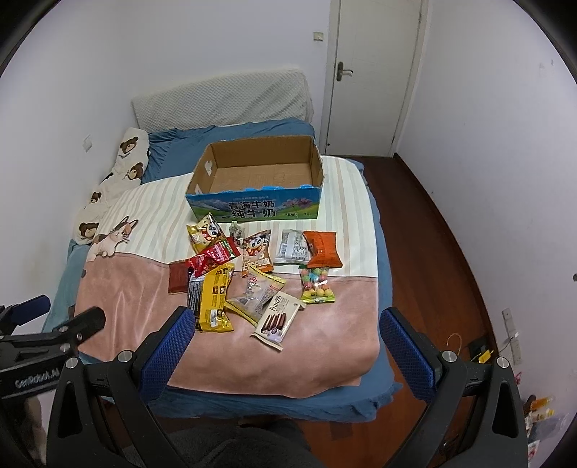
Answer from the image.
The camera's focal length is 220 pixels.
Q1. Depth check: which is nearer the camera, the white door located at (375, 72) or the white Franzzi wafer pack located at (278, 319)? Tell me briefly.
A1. Looks like the white Franzzi wafer pack.

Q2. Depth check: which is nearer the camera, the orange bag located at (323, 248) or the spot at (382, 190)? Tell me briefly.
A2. Looks like the orange bag located at (323, 248).

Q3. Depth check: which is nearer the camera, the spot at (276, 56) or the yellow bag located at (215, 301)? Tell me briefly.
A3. Looks like the yellow bag located at (215, 301).

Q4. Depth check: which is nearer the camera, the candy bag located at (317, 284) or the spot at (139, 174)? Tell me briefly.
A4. Looks like the candy bag located at (317, 284).

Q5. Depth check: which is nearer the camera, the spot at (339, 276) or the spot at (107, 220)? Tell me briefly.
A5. Looks like the spot at (339, 276).

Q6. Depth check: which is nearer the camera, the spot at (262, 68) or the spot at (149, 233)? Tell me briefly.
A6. Looks like the spot at (149, 233).

